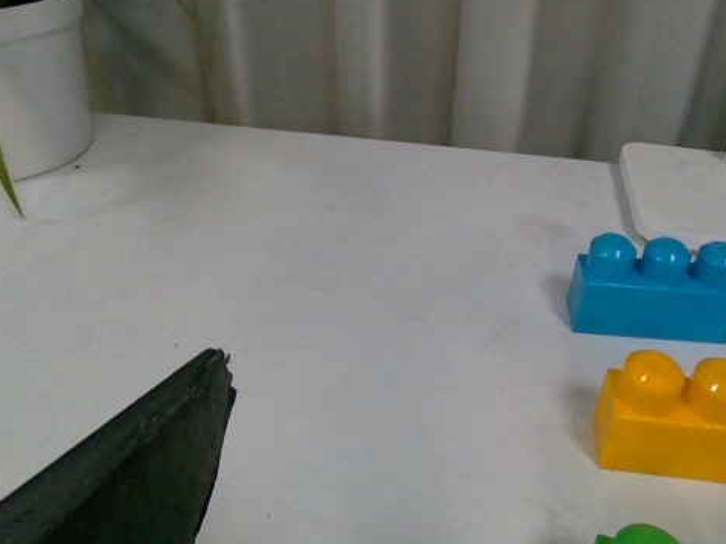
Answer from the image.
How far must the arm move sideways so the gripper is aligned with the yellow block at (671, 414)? Right 0.101 metres.
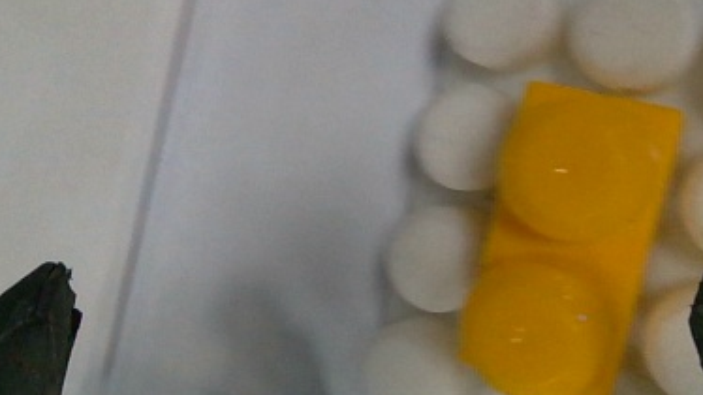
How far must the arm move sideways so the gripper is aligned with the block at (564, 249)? Right 0.046 metres.
